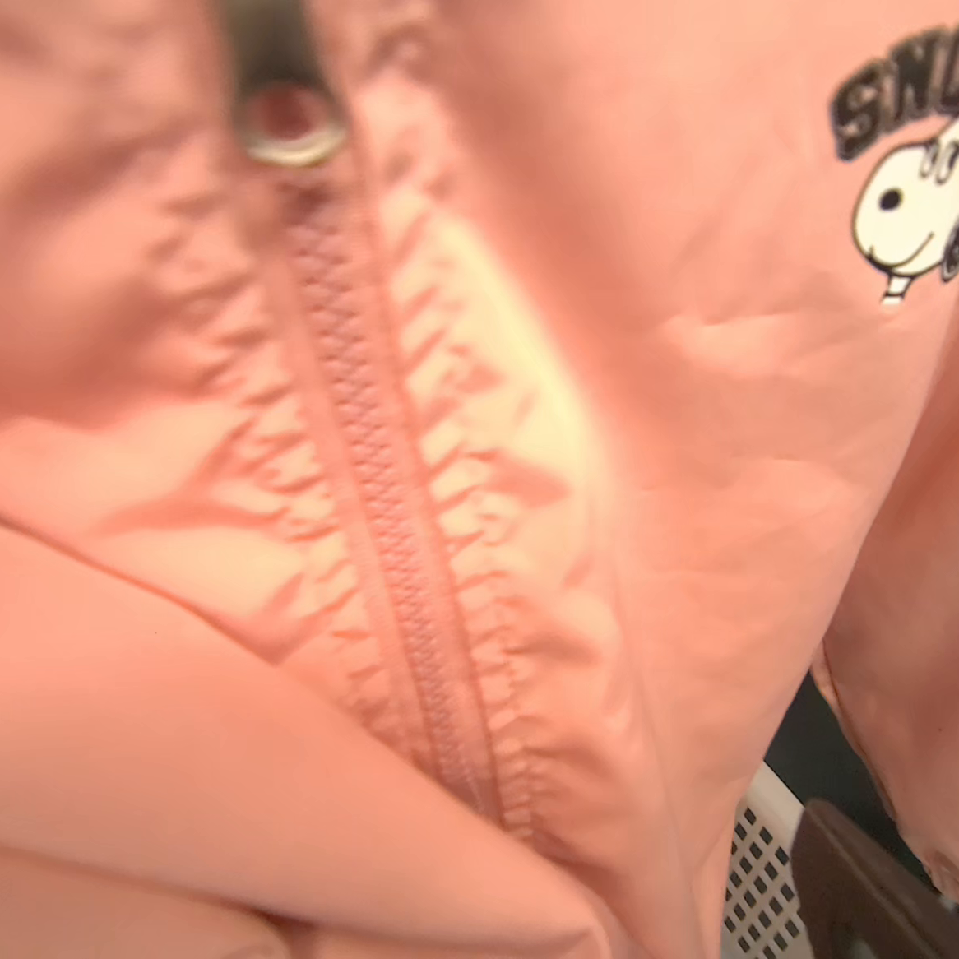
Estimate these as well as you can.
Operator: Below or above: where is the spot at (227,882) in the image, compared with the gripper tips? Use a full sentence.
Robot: In the image, the spot at (227,882) is below the gripper tips.
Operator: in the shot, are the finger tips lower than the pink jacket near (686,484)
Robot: Yes.
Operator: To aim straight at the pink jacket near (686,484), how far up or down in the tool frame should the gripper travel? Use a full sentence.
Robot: In the gripper frame, the pink jacket near (686,484)'s up/down displacement from the approach line is 2.8 centimetres up.
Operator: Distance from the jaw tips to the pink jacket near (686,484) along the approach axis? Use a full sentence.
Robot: To be level with the pink jacket near (686,484), the gripper must still advance 6.5 centimetres.
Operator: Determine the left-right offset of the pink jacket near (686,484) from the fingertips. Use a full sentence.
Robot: Lining my fingers up with the pink jacket near (686,484) takes a sideways move of 4.1 centimetres right.
